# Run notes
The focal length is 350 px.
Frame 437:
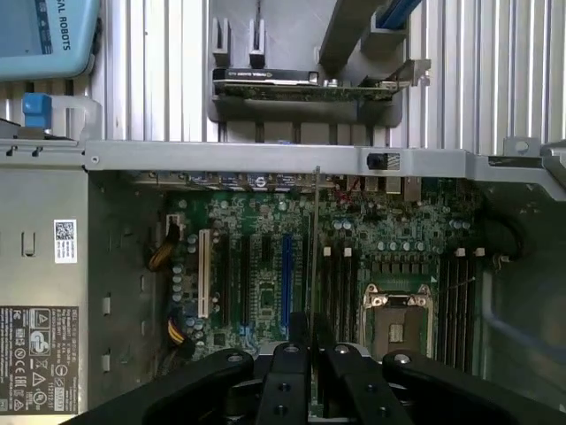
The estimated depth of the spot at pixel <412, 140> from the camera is 0.383 meters.
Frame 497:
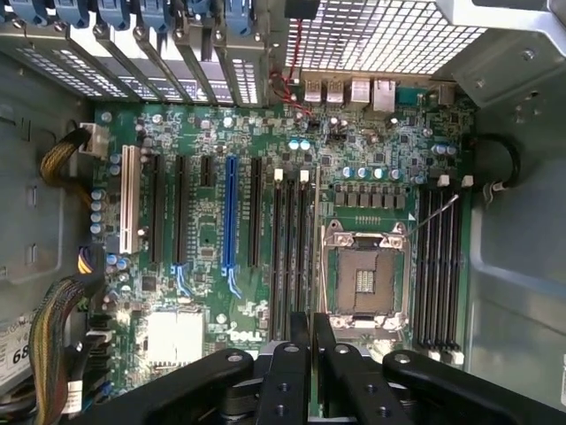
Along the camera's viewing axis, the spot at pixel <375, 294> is 0.298 meters out.
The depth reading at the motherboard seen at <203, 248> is 0.294 meters.
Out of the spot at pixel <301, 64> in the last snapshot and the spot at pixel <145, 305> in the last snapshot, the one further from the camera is the spot at pixel <145, 305> in the last snapshot.
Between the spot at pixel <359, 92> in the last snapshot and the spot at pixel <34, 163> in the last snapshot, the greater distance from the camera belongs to the spot at pixel <359, 92> in the last snapshot.
